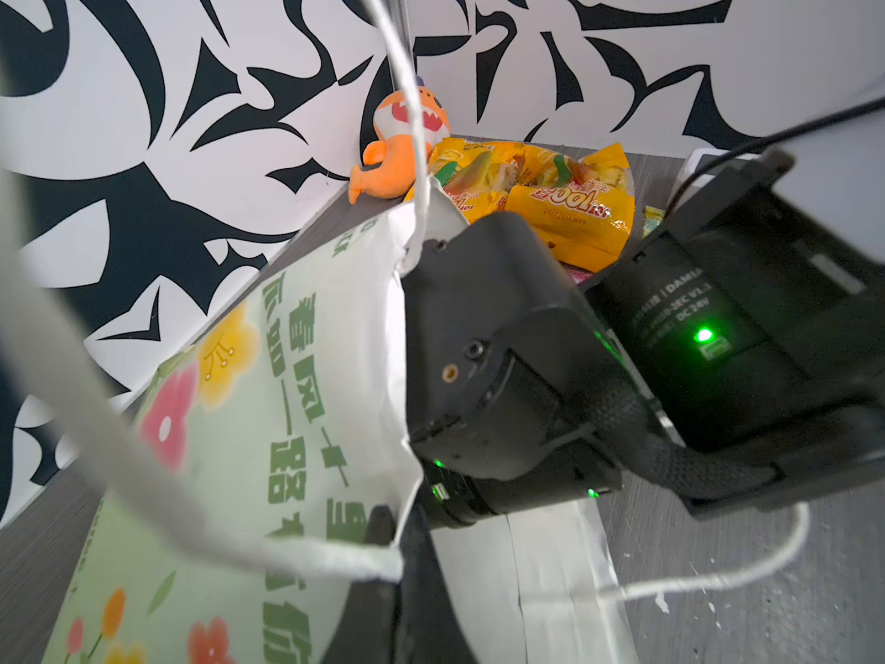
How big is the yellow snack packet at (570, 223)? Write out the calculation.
True size ≈ 11.6 cm
Edge pixels: (569, 157), (571, 264)
Apparent size = √((571 − 569)² + (264 − 157)²) = 107 px
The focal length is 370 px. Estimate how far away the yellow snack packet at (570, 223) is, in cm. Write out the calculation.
Distance from the camera = focal length × true size ÷ apparent size = 370 × 11.6 ÷ 107 = 40.1 cm
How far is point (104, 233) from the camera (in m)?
0.400
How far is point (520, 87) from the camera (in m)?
0.630
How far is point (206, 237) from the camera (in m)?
0.494
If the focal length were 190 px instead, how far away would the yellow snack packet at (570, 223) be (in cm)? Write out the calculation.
Distance from the camera = focal length × true size ÷ apparent size = 190 × 11.6 ÷ 107 = 20.6 cm
